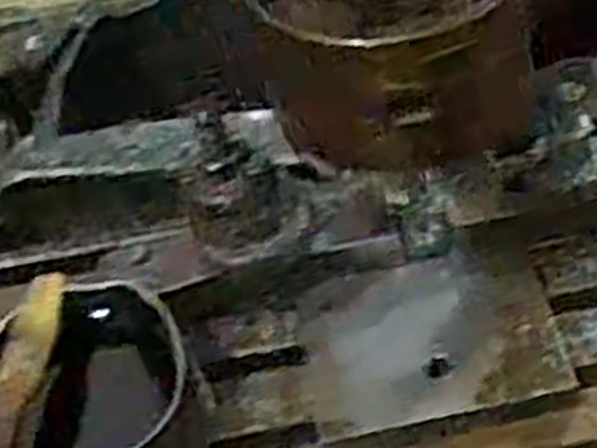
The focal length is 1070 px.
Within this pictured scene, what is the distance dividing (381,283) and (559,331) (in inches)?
3.84

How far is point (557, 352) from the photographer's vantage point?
525mm

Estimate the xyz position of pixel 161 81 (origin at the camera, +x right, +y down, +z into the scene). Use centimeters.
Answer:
(-10.0, -10.7, 82.0)

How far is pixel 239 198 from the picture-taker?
55.7 centimetres

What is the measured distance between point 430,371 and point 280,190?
0.122m

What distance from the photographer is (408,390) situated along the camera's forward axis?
528mm

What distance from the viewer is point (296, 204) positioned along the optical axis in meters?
0.561

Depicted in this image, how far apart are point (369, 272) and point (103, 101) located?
331 mm

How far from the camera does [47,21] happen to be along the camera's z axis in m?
0.807

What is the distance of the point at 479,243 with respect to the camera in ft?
1.877

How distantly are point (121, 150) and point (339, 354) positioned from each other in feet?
0.726

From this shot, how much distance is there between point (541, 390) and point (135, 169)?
0.989 ft

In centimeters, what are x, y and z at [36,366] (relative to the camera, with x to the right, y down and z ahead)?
(-12.1, 6.7, 52.2)

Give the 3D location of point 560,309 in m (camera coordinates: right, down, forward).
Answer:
(0.142, 0.046, 0.563)

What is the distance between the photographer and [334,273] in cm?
56.3

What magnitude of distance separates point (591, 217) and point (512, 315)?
76 mm

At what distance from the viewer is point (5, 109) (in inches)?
32.48

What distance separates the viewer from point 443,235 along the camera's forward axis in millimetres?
572
